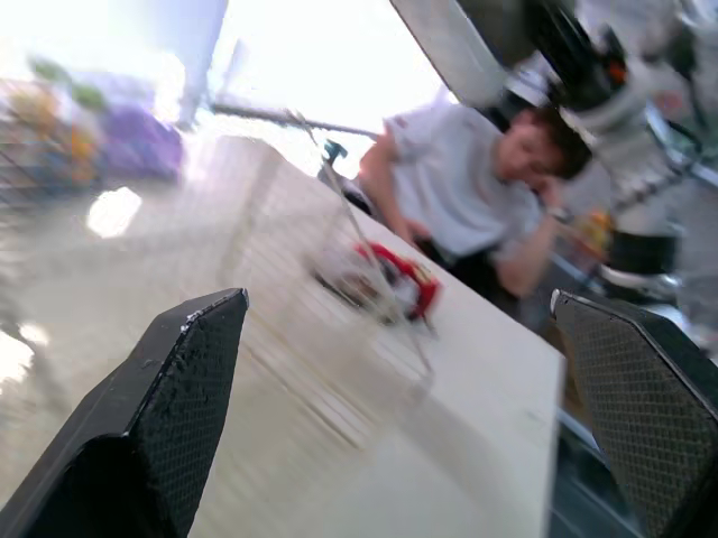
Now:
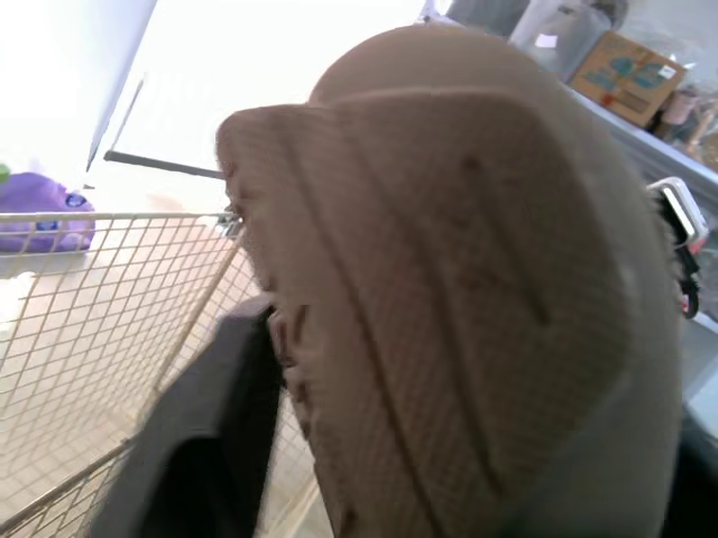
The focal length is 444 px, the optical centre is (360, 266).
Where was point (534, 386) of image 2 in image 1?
out of view
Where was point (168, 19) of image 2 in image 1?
out of view
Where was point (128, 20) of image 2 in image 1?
out of view
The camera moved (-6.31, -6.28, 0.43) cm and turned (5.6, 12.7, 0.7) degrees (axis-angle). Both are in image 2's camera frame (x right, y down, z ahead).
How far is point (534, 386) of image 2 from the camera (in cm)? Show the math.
Match in image 1: out of view, so can't triangulate
Depth ≈ 5.8 cm
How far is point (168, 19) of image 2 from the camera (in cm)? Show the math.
Match in image 1: out of view, so can't triangulate
Depth ≈ 96.4 cm
